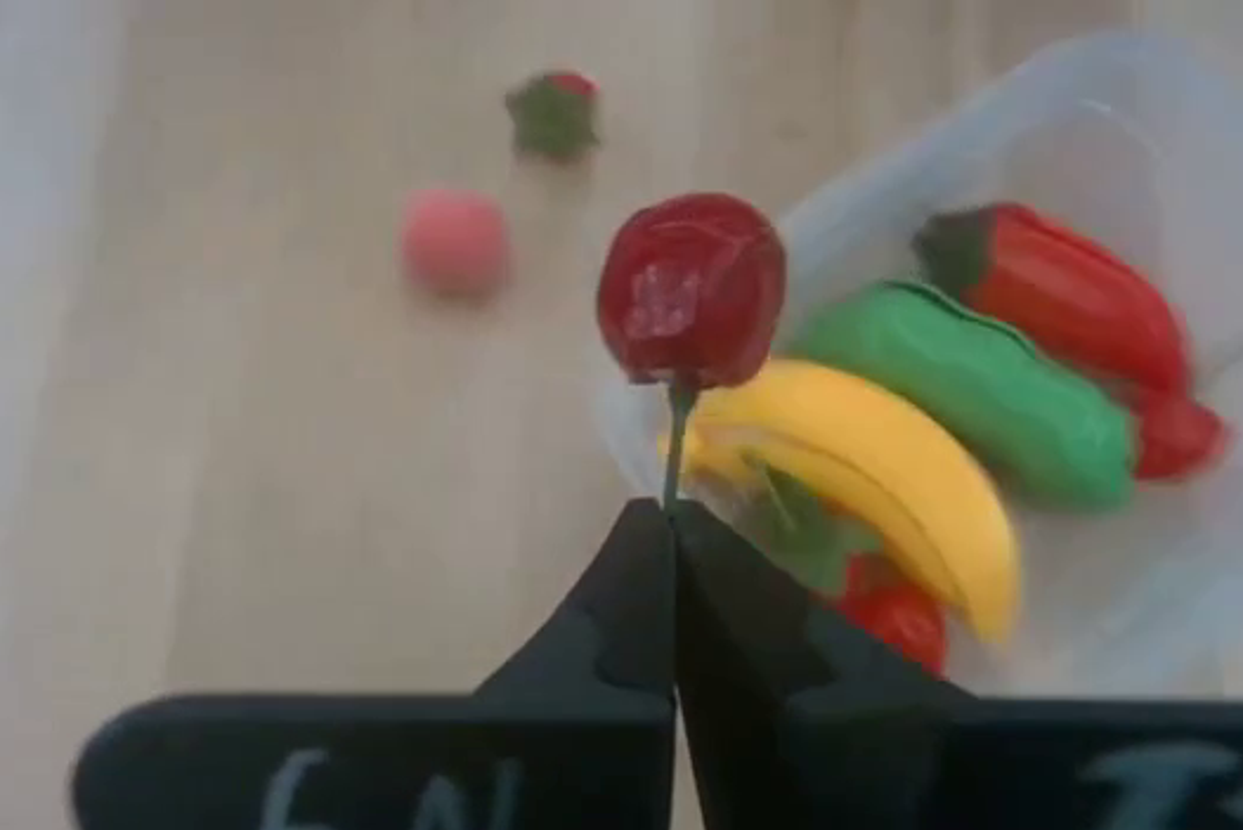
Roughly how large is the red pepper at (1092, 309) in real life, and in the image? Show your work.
True span ≈ 7.9 cm
Edge pixels: (933, 216), (1190, 367)
Apparent span = √((1190 - 933)² + (367 - 216)²) = 298 px
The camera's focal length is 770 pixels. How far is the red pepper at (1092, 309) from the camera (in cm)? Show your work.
Depth = focal length · true span / apparent span = 770 · 7.9 / 298 = 20.4 cm
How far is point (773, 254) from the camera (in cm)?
9.5
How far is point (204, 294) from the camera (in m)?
0.225
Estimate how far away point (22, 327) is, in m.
0.222
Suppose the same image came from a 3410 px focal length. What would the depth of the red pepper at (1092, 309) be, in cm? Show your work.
Depth = focal length · true span / apparent span = 3410 · 7.9 / 298 = 90.4 cm
